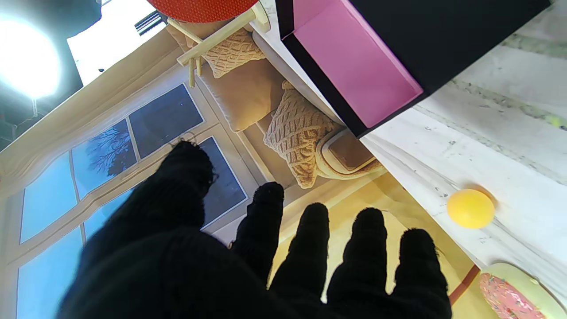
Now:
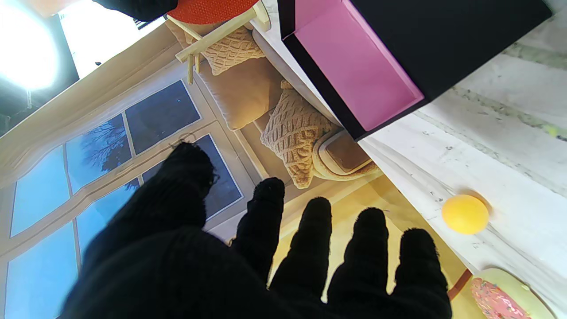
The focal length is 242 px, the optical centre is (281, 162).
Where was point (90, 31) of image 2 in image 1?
[92, 39]
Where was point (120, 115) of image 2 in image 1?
[124, 120]
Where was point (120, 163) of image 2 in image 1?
[126, 168]
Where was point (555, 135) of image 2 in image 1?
[558, 125]
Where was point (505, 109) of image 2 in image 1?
[507, 101]
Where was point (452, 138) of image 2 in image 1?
[454, 133]
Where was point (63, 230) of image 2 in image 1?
[71, 235]
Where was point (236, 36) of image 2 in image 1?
[236, 38]
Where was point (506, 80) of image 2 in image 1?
[507, 72]
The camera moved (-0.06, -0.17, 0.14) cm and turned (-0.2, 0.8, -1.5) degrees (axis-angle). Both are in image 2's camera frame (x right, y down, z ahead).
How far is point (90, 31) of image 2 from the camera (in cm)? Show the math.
Same point in image 1: (92, 39)
Lens distortion: small
With the camera's turn undone = (92, 39) rotated by (0.2, -0.8, 1.5) degrees = (90, 32)
Disparity in y = 32 - 31 = 1 px, too small to triangulate
Depth ≈ 291.0 cm
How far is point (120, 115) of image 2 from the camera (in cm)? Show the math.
Same point in image 1: (124, 120)
Lens distortion: small
With the camera's turn undone = (124, 120) rotated by (0.2, -0.8, 1.5) degrees = (120, 115)
Disparity in x = 120 - 120 = 0 px, too small to triangulate
Depth ≈ 78.8 cm
